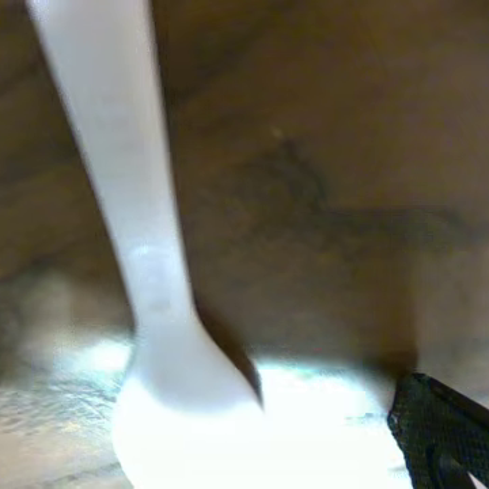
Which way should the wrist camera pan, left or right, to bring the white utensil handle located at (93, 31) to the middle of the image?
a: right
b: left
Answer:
b
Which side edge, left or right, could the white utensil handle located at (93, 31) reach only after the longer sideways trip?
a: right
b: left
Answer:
a
